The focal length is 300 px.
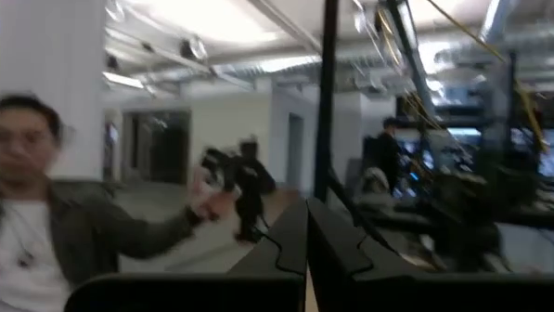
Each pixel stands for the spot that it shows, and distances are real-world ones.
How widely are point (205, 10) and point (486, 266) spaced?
14.518ft

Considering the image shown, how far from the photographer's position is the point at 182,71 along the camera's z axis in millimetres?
5780

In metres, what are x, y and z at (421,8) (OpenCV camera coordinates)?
(1.727, -1.751, 3.537)

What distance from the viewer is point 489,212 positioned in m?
0.60

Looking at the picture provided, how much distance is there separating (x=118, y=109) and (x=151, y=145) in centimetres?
91.2

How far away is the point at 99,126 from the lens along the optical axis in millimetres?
2544

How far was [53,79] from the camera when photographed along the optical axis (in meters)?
2.32

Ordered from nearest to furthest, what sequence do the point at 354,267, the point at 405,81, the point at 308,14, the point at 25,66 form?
the point at 354,267, the point at 25,66, the point at 308,14, the point at 405,81

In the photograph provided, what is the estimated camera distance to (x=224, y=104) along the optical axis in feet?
19.52

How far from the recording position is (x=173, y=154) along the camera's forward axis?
19.439 feet

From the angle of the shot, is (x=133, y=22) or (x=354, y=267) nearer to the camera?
(x=354, y=267)

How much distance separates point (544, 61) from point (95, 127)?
5530 mm

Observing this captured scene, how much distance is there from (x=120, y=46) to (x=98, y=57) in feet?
8.33

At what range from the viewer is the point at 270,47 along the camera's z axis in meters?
5.17

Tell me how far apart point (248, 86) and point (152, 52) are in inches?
75.33

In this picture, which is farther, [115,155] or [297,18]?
[115,155]

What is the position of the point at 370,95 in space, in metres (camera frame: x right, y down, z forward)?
(1.812, -1.172, 5.776)

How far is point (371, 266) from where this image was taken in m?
0.06

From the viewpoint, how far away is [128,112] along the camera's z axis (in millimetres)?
5803

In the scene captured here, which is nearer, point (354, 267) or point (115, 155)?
point (354, 267)

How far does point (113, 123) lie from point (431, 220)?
19.751ft

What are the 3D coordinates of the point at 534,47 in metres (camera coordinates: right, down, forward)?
(3.284, -1.380, 3.760)

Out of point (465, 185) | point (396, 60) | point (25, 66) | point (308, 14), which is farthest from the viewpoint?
point (396, 60)
